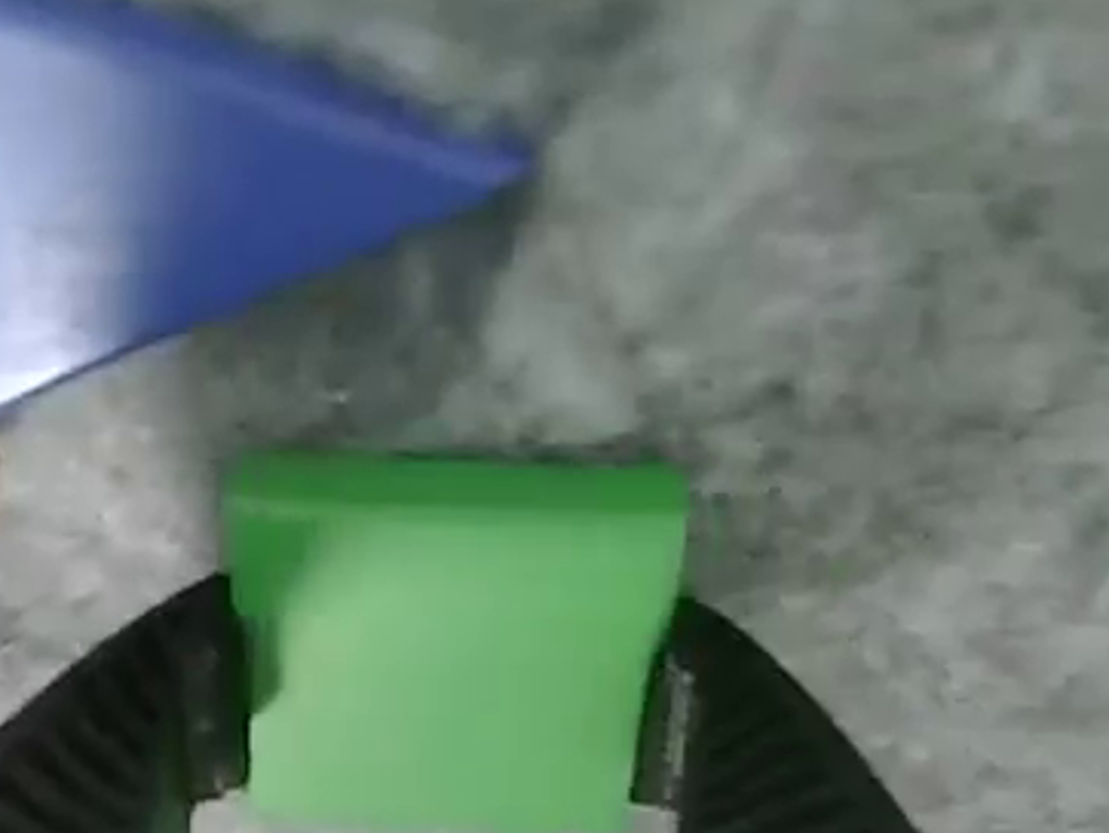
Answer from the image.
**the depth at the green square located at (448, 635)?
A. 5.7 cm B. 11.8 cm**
B.

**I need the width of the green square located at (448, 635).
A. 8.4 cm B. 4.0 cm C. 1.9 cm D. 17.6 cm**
B.

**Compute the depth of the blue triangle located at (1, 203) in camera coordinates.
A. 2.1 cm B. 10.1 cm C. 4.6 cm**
B.

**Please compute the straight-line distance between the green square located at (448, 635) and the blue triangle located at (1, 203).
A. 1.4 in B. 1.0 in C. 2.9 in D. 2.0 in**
D.

